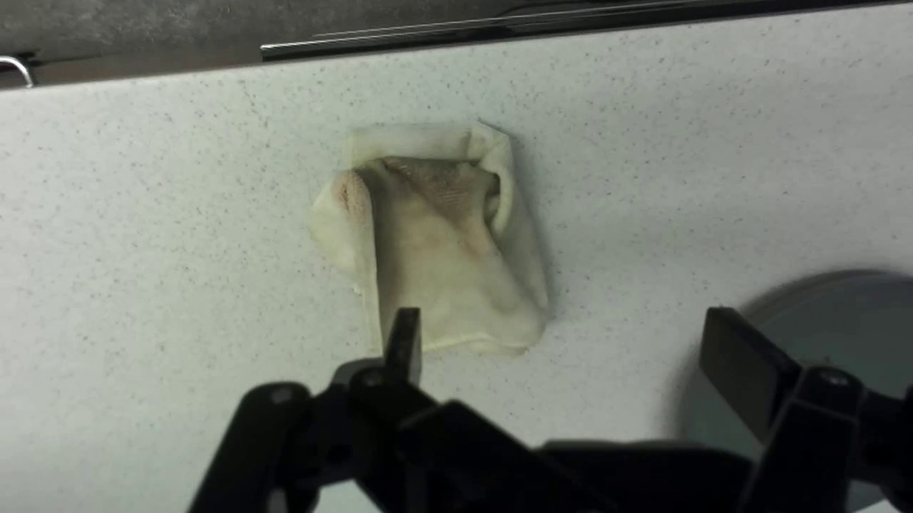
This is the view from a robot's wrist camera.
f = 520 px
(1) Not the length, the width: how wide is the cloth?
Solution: 14.4 centimetres
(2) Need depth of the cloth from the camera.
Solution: 32.4 centimetres
